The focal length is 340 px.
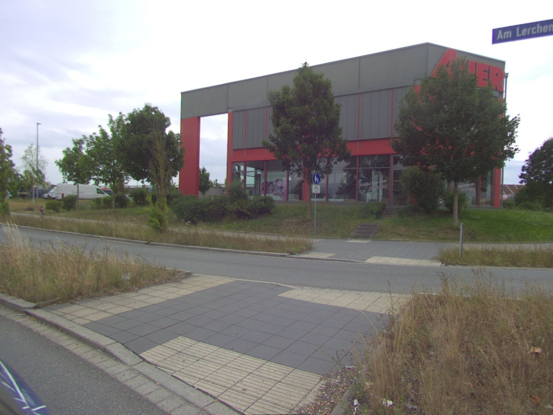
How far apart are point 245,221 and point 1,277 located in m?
15.7

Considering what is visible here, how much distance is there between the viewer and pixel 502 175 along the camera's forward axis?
2555cm

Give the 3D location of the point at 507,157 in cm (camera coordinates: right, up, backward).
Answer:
(1032, 218, -1517)

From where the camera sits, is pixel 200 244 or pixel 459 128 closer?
pixel 200 244

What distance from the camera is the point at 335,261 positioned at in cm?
998

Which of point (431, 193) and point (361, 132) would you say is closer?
point (431, 193)

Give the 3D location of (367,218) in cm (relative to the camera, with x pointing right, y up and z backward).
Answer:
(539, -62, -2025)

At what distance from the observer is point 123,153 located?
939 inches

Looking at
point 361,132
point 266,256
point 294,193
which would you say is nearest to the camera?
point 266,256

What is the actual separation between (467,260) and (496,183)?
18.5 meters

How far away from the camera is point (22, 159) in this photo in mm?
35351

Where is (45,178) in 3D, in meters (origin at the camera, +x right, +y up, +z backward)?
(-24.29, 2.99, -36.76)

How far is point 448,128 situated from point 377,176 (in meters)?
10.5

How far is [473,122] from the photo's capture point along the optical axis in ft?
49.0

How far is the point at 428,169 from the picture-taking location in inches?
683

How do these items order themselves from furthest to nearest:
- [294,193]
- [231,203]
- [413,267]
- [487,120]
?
1. [294,193]
2. [231,203]
3. [487,120]
4. [413,267]

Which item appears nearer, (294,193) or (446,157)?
(446,157)

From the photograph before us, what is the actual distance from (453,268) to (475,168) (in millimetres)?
9352

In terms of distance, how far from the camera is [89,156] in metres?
32.0

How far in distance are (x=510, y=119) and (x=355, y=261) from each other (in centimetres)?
1121

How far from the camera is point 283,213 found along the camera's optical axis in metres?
22.5

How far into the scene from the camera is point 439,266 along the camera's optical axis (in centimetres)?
928

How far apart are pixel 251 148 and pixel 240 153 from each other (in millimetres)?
1206
